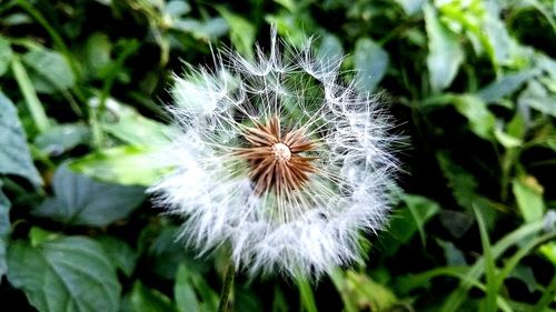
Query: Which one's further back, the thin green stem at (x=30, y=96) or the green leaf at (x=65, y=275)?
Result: thin green stem
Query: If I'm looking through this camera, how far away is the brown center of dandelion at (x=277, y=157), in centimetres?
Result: 19.7
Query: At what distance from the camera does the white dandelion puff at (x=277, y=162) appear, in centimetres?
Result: 19.7
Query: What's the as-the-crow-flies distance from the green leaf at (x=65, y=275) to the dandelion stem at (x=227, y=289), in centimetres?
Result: 5.0
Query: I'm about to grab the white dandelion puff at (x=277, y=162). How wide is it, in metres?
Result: 0.041
